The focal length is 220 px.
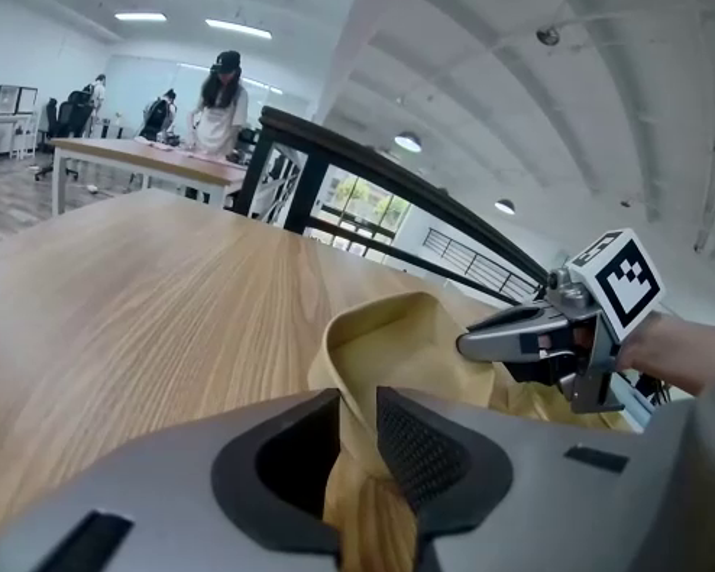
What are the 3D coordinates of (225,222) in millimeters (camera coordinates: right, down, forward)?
(-258, -123, 379)

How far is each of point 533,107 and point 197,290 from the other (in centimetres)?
499.8

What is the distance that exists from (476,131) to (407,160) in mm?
2818

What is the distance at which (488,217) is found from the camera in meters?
6.413

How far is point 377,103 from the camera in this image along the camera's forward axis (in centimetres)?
457.4

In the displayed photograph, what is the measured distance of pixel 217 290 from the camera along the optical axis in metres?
0.212

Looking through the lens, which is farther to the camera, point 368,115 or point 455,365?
point 368,115

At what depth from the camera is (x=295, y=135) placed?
0.473 m

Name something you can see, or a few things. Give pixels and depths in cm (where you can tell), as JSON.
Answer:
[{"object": "thin wall", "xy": [404, 342], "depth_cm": 18.5}, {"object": "distant desk", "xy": [145, 160]}]

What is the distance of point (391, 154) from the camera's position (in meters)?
6.438

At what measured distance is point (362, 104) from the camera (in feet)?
15.987

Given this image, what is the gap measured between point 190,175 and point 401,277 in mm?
860

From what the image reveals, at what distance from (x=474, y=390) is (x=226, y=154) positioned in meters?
2.026

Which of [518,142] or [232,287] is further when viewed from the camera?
[518,142]

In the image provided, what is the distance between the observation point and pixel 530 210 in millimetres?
5034

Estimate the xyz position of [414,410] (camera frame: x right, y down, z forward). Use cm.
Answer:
(2.3, 5.1, 8.2)

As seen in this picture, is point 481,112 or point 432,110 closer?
point 481,112

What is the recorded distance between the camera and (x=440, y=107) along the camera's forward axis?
12.518 feet
